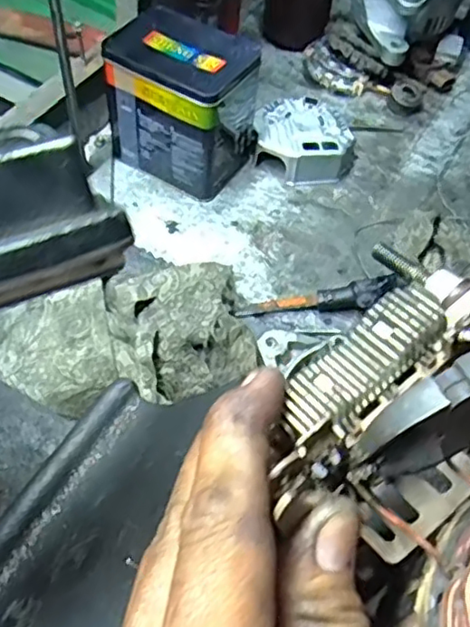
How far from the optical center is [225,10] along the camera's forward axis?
0.728m

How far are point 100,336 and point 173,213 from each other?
202 mm

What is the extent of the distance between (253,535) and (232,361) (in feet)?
1.194

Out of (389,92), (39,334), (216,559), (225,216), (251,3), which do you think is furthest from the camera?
(251,3)

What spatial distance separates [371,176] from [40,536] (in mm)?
535

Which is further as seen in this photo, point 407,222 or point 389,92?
point 389,92

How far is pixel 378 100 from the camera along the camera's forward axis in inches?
29.98

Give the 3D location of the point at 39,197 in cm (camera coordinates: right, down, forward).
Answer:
(-3.8, -2.2, 12.2)

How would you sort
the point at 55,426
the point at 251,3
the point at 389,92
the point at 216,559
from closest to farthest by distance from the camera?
the point at 216,559 → the point at 55,426 → the point at 389,92 → the point at 251,3

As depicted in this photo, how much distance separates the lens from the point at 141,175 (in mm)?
663

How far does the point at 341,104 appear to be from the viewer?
753 mm

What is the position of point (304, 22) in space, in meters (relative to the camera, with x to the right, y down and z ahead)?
(0.085, -0.355, 0.785)

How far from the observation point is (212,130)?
589mm

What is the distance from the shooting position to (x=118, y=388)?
1.103 feet

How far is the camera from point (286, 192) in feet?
2.186

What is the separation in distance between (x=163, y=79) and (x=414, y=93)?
1.099ft

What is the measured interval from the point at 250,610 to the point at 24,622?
0.169 m

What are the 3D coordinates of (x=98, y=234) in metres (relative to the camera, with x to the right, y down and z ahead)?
(-0.027, -0.015, 0.122)

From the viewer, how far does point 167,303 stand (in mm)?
500

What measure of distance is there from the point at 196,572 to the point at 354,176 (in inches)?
24.34

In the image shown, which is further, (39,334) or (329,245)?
(329,245)

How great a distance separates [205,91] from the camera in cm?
55.5

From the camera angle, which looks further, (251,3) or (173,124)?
(251,3)
